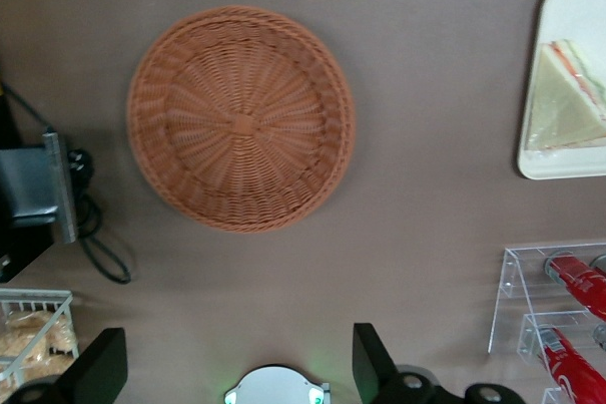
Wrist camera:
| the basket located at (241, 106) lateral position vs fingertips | 0.06 meters to the left |
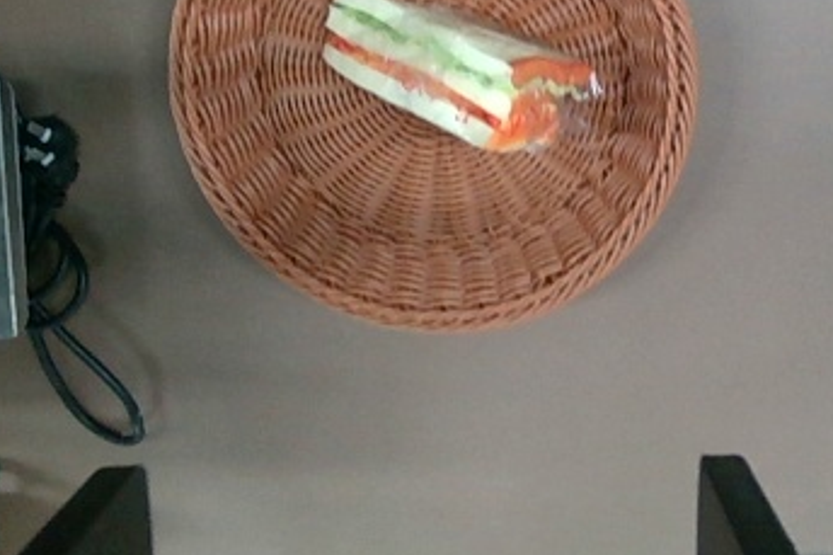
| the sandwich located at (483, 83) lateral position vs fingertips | 0.02 meters to the left |
